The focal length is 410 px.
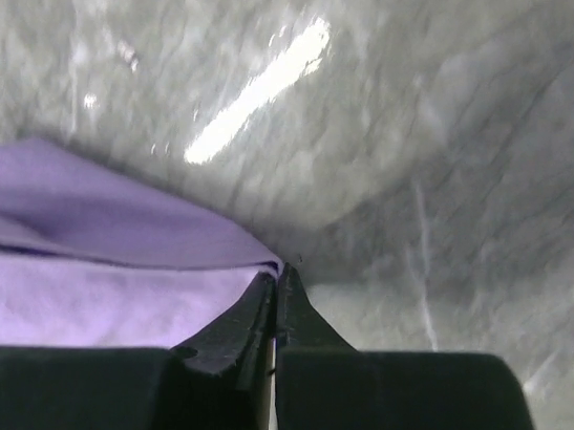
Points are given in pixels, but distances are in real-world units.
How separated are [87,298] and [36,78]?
3.35 inches

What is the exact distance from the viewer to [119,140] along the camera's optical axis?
0.500ft

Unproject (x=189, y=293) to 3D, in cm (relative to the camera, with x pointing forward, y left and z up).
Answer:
(15.3, 3.6, -2.9)

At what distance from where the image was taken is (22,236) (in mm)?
152

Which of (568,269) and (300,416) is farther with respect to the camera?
(568,269)

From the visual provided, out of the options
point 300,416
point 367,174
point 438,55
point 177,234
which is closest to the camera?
point 300,416

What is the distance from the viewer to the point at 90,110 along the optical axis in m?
0.151

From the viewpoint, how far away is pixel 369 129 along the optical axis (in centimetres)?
11.6

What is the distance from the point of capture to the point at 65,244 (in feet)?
0.500

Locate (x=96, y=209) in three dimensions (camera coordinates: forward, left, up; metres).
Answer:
(0.152, 0.070, 0.002)

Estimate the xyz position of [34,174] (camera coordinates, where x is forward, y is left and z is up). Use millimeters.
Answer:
(156, 95, 15)

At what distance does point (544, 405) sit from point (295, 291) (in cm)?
9.9

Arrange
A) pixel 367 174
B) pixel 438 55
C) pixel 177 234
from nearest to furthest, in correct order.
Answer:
pixel 438 55, pixel 367 174, pixel 177 234

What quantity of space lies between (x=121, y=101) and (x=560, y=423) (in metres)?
0.189

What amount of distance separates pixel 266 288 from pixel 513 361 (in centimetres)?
8.7

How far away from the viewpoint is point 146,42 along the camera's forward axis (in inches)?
5.12

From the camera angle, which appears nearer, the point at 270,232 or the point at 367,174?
the point at 367,174

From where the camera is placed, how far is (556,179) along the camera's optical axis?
10.4cm

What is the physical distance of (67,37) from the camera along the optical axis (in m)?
0.140

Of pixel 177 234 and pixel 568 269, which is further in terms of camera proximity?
pixel 177 234

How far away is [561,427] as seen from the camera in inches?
5.44

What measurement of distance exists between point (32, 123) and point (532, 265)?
18.6cm

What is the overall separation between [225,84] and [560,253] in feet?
0.355
